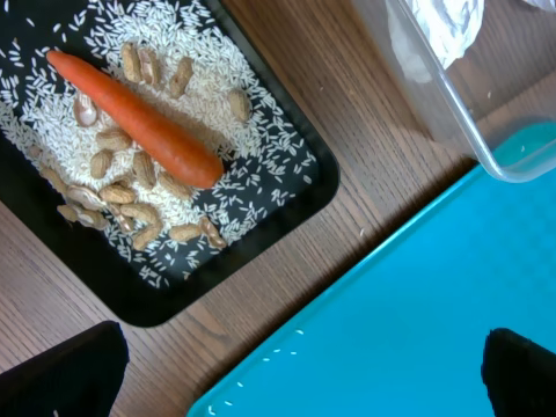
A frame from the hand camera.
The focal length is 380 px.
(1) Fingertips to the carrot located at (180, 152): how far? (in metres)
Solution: 0.186
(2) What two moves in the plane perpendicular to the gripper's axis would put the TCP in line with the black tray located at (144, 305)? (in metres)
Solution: 0.122 left; 0.118 down
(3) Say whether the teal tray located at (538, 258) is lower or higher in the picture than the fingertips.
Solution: higher
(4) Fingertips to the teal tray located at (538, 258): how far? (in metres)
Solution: 0.289
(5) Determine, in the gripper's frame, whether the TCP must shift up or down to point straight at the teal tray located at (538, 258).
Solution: down
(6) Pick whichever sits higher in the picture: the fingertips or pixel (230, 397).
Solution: the fingertips
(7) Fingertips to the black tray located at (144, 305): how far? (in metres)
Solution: 0.228
